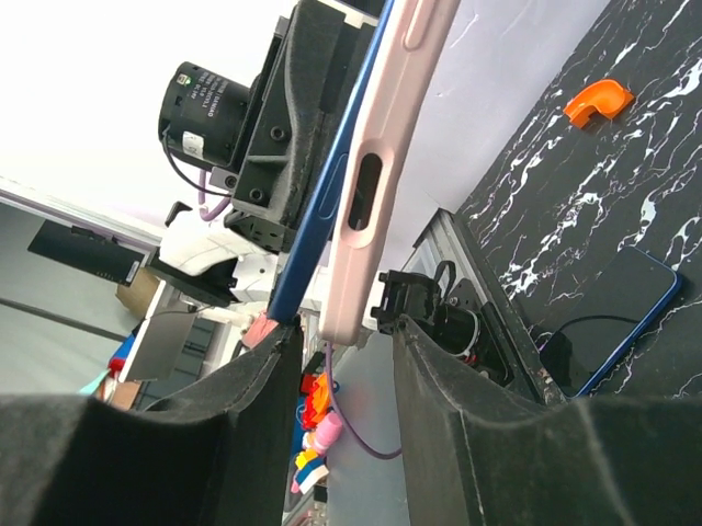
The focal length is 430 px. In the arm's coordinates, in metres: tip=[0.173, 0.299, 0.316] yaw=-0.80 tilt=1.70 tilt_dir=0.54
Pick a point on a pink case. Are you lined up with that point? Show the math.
Pink case: at (373, 166)
Where the gripper would land if lowered vertically: right of the image
Offset right in the image ≈ 0.060 m (measured in the arm's xy plane; from this camera angle, the point appears left of the landing spot)
Offset up in the image ≈ -0.021 m
Image right, in the arm's axes = (cos(yaw), sin(yaw)) = (cos(-0.80), sin(-0.80)) = (0.697, -0.717)
Image up, in the arm's axes = (-sin(yaw), cos(yaw)) = (0.717, 0.697)
Move = offset right × image right + offset up × image up = 0.060 × (0.697, -0.717) + (-0.021) × (0.717, 0.697) = (0.027, -0.058) m
New position = tip + move = (0.173, 0.299) + (0.027, -0.058) = (0.200, 0.241) m
Length of the move = √(0.027² + (-0.058)²) = 0.064 m
Lined up (within 0.02 m)? 0.064 ≥ 0.02, so no
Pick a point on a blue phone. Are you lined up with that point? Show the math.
Blue phone: at (324, 219)
Where the gripper would land if lowered vertically: right of the image
Offset right in the image ≈ 0.041 m (measured in the arm's xy plane; from this camera angle, the point appears left of the landing spot)
Offset up in the image ≈ -0.016 m
Image right, in the arm's axes = (cos(yaw), sin(yaw)) = (cos(-0.80), sin(-0.80)) = (0.697, -0.717)
Image up, in the arm's axes = (-sin(yaw), cos(yaw)) = (0.717, 0.697)
Move = offset right × image right + offset up × image up = 0.041 × (0.697, -0.717) + (-0.016) × (0.717, 0.697) = (0.017, -0.041) m
New position = tip + move = (0.173, 0.299) + (0.017, -0.041) = (0.190, 0.258) m
Length of the move = √(0.017² + (-0.041)²) = 0.044 m
Lined up (within 0.02 m)? 0.044 ≥ 0.02, so no
